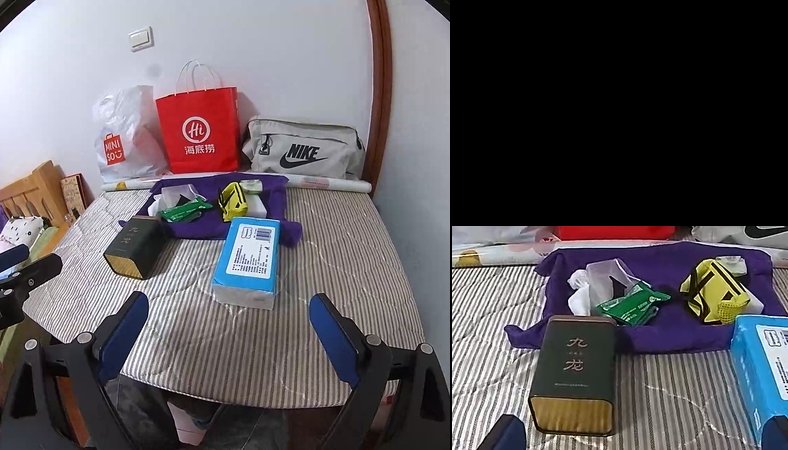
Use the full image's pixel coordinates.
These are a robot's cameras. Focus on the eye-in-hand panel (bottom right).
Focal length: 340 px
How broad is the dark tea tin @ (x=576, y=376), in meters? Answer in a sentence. For the dark tea tin @ (x=576, y=376), the width is 0.08m.
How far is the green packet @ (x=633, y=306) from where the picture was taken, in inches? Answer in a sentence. Looking through the camera, the green packet @ (x=633, y=306) is about 18in away.
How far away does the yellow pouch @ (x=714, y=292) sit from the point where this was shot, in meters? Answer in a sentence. The camera sees the yellow pouch @ (x=714, y=292) at a depth of 0.47m.
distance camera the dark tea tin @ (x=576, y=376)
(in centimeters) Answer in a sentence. The distance between the lens and the dark tea tin @ (x=576, y=376) is 32cm.
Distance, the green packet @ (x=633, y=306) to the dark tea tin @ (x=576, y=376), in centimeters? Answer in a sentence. The real-world distance between the green packet @ (x=633, y=306) and the dark tea tin @ (x=576, y=376) is approximately 17cm.
